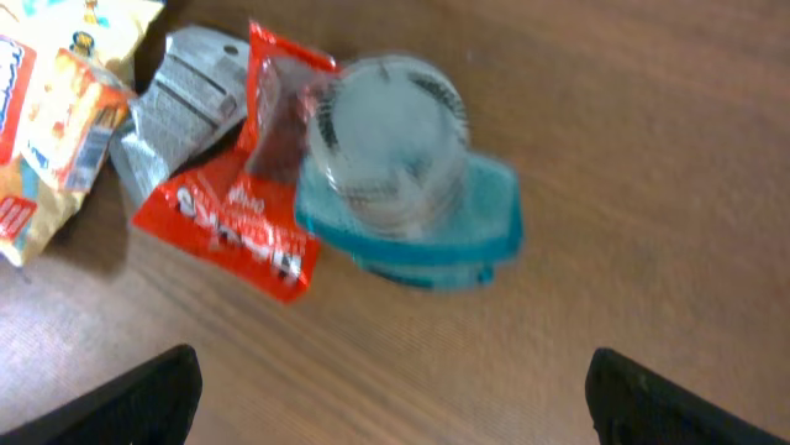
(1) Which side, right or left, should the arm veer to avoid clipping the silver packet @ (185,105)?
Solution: right
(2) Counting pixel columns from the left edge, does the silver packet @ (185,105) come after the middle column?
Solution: no
